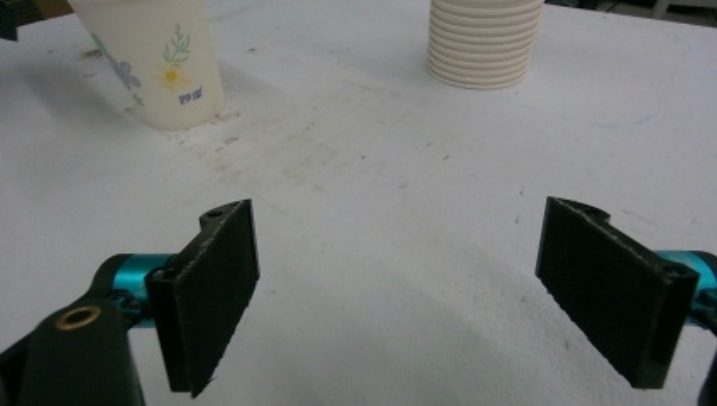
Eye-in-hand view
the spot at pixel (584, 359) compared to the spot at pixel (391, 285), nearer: the spot at pixel (584, 359)
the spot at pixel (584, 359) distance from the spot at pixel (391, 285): 6.7 cm
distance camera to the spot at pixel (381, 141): 21.0 cm
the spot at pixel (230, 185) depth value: 19.1 cm
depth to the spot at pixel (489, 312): 13.0 cm
